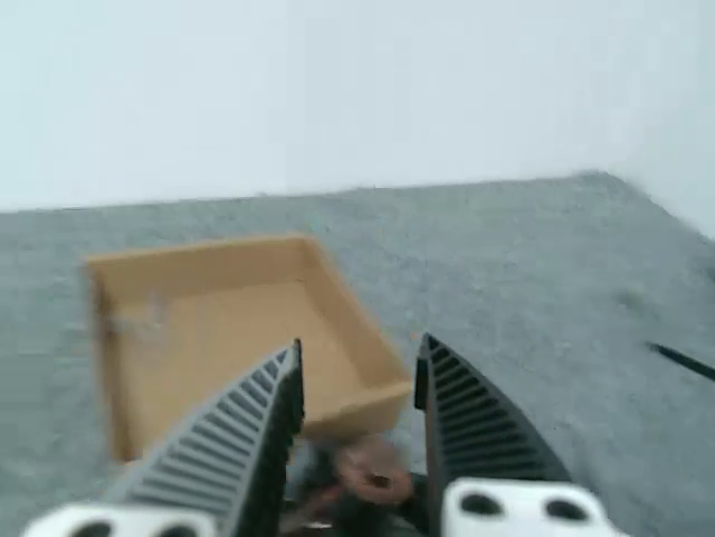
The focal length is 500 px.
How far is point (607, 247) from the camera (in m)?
0.520
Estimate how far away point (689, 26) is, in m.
0.576
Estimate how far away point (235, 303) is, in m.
0.349
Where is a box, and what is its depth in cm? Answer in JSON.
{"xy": [187, 316], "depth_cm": 33.0}
